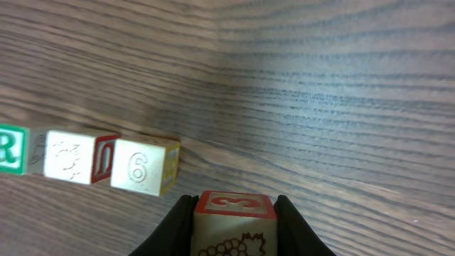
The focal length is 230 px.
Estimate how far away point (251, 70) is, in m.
0.154
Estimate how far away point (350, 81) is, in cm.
14.9
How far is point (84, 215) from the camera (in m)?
0.172
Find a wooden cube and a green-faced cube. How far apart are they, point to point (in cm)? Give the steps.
Wooden cube: at (234, 217), depth ≈ 7.8 cm
Green-faced cube: at (23, 135), depth ≈ 14.0 cm
Gap across the image ≈ 13.0 cm
Depth gap = 14.0 − 7.8 = 6.2 cm
Straight-line distance = √(gap across the image² + depth gap²) = √(13.0² + 6.2²) = 14.4 cm
